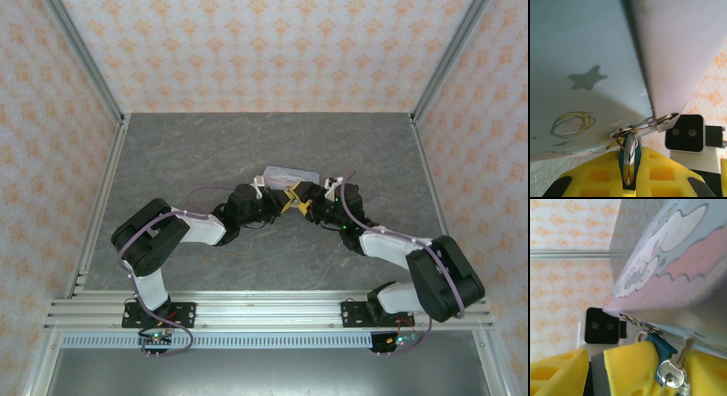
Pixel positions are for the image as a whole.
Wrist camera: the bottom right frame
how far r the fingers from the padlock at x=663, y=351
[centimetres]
1.7 cm
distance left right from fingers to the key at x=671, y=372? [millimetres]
right 21 mm
